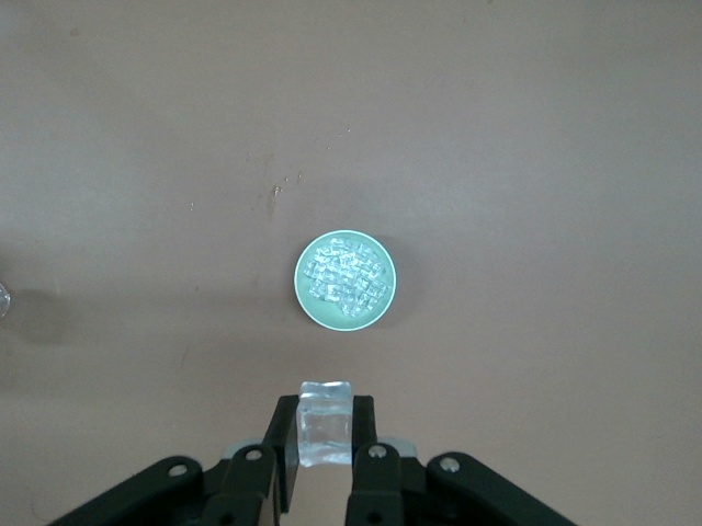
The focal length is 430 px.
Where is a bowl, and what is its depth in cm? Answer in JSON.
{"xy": [325, 312], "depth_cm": 59.2}
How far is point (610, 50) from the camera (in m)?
0.58
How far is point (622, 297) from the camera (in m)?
0.61
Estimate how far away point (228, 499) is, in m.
0.09
